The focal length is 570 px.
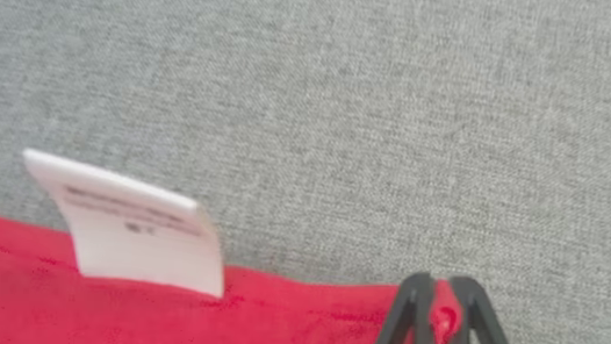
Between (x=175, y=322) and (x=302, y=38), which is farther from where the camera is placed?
(x=302, y=38)

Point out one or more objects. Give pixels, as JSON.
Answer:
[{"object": "white label", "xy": [134, 229]}]

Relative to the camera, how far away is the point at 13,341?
0.135 m

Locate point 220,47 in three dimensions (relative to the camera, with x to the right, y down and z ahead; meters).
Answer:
(-0.023, -0.034, 0.170)

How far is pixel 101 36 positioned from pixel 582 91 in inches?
5.27

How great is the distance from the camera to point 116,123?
0.162m

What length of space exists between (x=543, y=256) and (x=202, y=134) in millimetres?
92

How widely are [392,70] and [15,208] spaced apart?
101 mm

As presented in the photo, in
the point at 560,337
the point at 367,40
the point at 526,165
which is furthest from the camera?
the point at 367,40

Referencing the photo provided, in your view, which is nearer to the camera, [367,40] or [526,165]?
[526,165]

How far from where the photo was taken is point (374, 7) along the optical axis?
0.173 metres

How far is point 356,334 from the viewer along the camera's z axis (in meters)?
0.127

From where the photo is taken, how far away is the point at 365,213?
0.468 feet

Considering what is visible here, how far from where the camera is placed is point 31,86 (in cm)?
17.0

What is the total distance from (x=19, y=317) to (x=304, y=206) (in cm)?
6.8

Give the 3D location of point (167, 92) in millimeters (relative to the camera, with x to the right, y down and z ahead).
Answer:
(-35, -20, 165)

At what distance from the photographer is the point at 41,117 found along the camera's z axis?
165 mm

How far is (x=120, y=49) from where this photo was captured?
17.3 centimetres
